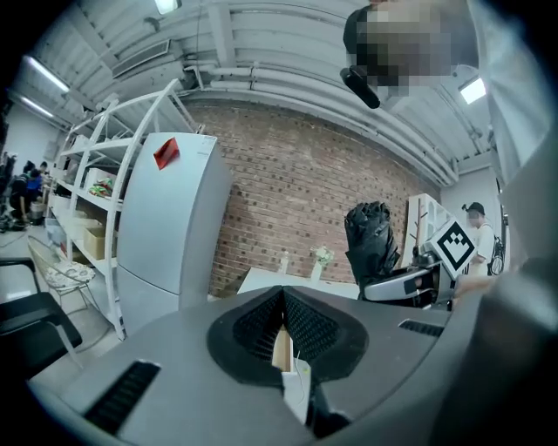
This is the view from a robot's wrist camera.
> Which object lies further away from the lens, the grey fridge @ [166, 227] or the brick wall @ [296, 201]?
brick wall
> Estimate depth: the spot at [164, 270]. Measure in cm.
51.4
> how far away is the umbrella @ [372, 244] from the camera in this shot
Measure in cm.
18.1
> The spot at [341, 246] — depth in cm?
123.9
> what depth is the spot at [376, 153] at
Measure in cm.
135.9
> Length of the straight line joining the umbrella @ [372, 244] and the grey fridge @ [166, 227] in cm?
78.0
